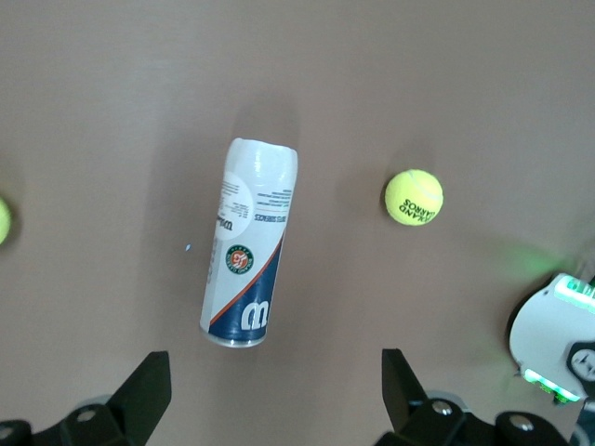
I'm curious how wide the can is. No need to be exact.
~7 cm
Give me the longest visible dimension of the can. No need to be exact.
~21 cm
